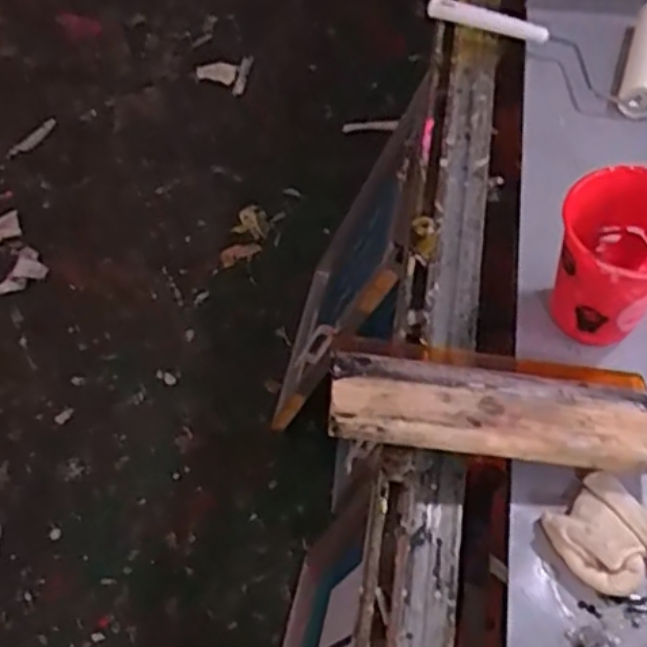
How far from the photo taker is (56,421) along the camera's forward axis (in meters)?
1.547

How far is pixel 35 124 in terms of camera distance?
1.927 m

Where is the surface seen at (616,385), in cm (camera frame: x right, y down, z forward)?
(25.8, 5.5, 66.6)

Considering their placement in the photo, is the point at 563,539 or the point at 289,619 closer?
the point at 563,539

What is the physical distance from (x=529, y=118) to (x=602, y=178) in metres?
0.247

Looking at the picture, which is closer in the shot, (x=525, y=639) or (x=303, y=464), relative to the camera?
(x=525, y=639)

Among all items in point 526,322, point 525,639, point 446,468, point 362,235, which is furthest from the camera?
point 362,235

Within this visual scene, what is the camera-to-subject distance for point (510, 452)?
602 millimetres

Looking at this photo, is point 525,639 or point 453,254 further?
point 453,254

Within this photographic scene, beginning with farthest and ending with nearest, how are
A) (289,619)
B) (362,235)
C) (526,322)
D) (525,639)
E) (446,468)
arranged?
(362,235) > (289,619) > (526,322) > (446,468) > (525,639)

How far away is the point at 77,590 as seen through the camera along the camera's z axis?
1356 millimetres

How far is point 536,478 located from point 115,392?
1.110m

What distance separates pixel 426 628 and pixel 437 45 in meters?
0.637

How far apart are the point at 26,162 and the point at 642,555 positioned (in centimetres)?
184.9

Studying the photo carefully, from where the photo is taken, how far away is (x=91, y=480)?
1473mm

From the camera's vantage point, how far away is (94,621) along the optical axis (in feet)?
4.332

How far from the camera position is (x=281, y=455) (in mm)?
1484

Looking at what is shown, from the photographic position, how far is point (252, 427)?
59.74 inches

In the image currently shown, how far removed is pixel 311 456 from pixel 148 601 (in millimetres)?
400

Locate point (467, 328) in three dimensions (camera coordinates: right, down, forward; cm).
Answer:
(14.0, 0.6, 74.1)

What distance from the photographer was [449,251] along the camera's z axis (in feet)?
2.532

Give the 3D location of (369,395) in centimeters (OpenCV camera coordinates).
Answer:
(3.8, 6.0, 62.3)

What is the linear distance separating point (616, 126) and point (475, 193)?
0.186m
